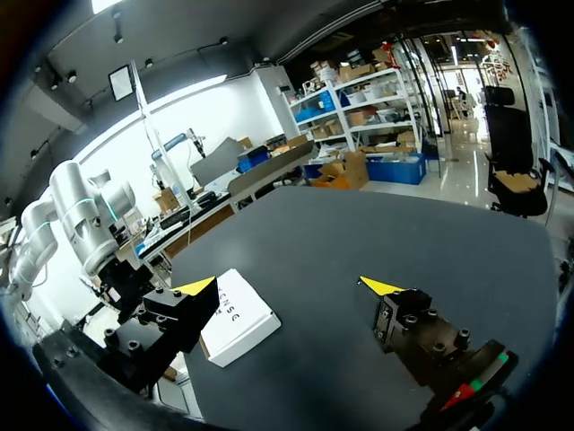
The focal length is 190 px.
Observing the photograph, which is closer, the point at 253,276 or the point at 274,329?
the point at 274,329

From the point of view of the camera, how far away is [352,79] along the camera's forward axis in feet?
6.716

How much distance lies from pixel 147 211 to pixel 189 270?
2984 millimetres

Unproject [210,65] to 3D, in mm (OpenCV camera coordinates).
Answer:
(-1510, -2884, 2517)

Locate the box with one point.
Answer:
[238,320]

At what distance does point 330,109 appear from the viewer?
9.132ft

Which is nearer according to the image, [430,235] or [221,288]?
[430,235]

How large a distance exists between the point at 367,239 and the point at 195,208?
57.32 inches

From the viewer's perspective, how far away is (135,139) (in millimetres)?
2318

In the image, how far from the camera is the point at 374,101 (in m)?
2.048

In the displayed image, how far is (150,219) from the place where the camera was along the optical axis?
199.9 cm

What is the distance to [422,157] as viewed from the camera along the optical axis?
72.58 inches

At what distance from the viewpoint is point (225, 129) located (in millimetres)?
3280

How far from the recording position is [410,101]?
1641 mm

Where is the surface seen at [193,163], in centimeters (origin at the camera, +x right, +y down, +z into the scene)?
(-173.6, -94.2, 301.9)

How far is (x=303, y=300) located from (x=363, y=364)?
0.169m

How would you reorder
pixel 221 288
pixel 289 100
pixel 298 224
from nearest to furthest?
1. pixel 221 288
2. pixel 298 224
3. pixel 289 100

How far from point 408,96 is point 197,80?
341.7cm
